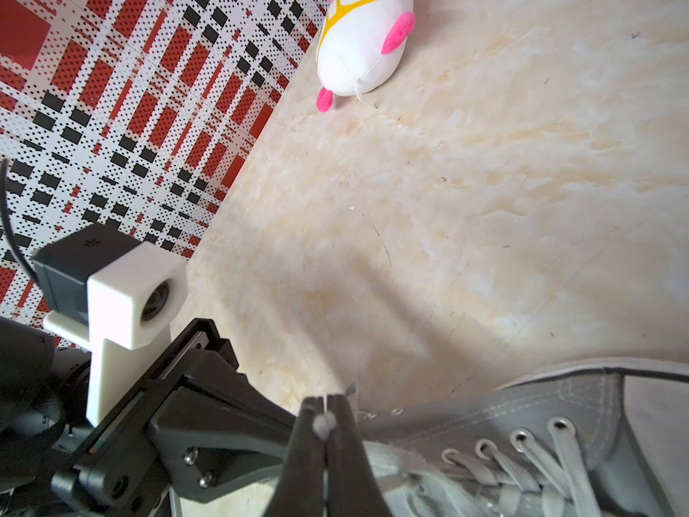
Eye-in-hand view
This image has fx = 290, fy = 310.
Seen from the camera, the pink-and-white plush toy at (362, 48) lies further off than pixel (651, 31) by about 9.9 cm.
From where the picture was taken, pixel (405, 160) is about 29.1 cm away.
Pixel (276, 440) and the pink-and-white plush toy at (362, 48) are 33.1 cm apart.
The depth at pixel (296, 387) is 28.4 cm.
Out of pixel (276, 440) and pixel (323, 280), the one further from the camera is pixel (323, 280).
